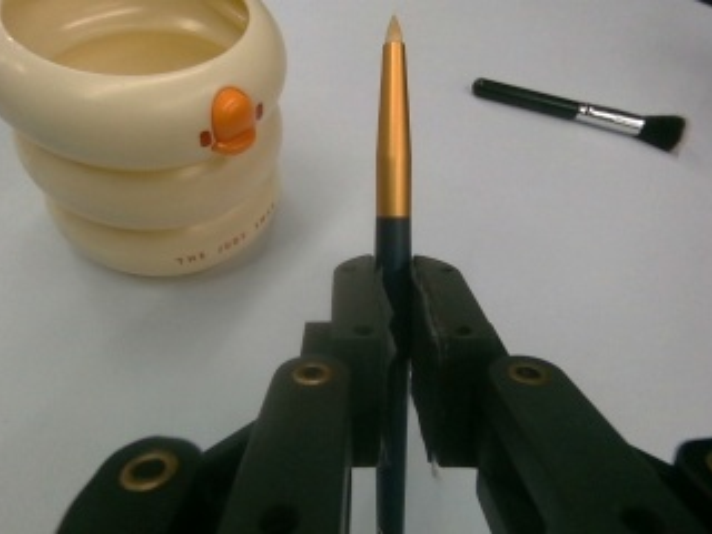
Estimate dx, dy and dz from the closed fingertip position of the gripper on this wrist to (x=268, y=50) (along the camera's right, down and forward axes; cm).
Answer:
(-3.8, -8.4, 5.4)

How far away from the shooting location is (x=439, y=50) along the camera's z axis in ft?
1.18

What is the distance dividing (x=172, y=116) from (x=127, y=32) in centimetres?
8.1

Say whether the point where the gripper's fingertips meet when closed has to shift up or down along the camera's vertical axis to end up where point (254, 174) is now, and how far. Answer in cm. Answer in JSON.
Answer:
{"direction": "up", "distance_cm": 4.5}

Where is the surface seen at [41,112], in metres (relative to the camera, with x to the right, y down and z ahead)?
(-0.094, -0.046, 0.142)

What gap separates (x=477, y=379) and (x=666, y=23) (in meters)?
0.52

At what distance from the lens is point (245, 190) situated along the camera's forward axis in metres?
0.19

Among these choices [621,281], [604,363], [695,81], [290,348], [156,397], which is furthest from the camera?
[695,81]

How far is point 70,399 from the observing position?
181 mm

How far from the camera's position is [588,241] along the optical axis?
10.79 inches

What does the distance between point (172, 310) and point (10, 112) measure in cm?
9.5

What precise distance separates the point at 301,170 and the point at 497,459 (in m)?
0.22

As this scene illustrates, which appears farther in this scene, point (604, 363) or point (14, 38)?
point (604, 363)

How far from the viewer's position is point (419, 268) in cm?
9.4

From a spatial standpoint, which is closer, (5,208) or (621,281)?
(5,208)

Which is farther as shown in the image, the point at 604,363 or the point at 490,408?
the point at 604,363

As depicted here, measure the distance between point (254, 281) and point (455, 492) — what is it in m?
0.12

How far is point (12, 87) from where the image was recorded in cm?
14.0

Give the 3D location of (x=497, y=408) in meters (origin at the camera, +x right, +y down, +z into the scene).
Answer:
(0.019, 0.019, 0.065)

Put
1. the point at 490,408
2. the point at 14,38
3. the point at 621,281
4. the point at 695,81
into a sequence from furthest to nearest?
the point at 695,81 → the point at 621,281 → the point at 14,38 → the point at 490,408

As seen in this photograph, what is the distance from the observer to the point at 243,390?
19.4 centimetres

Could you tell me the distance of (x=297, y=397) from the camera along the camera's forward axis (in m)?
0.06

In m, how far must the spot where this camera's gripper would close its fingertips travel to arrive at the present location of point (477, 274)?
0.14

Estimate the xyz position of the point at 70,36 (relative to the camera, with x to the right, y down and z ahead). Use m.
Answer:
(-0.110, -0.089, 0.183)

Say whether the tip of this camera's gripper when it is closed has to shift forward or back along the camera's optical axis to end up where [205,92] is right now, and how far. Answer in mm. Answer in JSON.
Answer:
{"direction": "forward", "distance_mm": 34}

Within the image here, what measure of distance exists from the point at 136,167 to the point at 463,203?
177mm

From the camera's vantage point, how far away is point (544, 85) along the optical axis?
0.35 m
